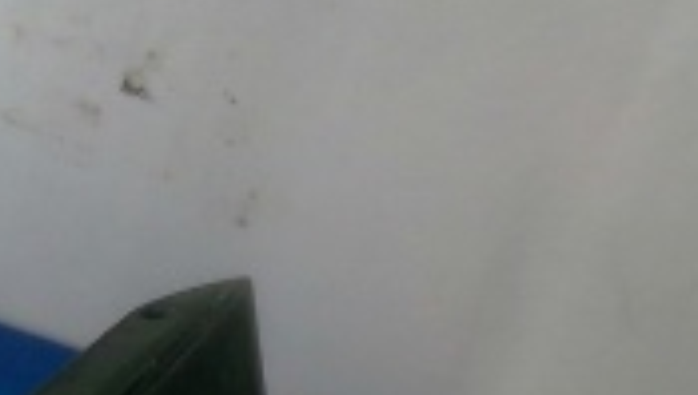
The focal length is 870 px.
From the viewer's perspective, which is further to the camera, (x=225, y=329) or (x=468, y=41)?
(x=468, y=41)

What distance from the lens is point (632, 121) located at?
22.6 cm

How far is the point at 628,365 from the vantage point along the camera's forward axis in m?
0.24

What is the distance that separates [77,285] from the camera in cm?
25.6

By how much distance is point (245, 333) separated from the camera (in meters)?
0.09

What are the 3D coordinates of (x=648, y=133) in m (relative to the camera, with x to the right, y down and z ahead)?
(0.080, -0.018, 0.226)

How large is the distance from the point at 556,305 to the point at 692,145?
0.193 ft

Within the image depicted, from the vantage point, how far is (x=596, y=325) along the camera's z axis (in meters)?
0.24

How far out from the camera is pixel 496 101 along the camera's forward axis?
9.04 inches

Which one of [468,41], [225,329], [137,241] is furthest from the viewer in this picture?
[137,241]

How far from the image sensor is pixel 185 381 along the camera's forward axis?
8.1cm

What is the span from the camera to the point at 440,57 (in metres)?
0.23

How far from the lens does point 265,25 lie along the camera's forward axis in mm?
233

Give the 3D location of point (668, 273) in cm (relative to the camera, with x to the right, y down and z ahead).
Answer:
(9.0, 2.1, 23.3)

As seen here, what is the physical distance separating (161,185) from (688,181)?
0.14 meters

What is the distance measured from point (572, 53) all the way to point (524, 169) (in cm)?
3.3

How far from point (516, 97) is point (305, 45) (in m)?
0.06

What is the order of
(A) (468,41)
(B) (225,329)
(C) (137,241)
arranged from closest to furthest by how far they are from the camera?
(B) (225,329) → (A) (468,41) → (C) (137,241)

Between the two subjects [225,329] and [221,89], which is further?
[221,89]

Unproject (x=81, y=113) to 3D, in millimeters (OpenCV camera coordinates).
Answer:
(-66, -21, 244)

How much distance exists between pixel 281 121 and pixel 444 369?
0.271 feet
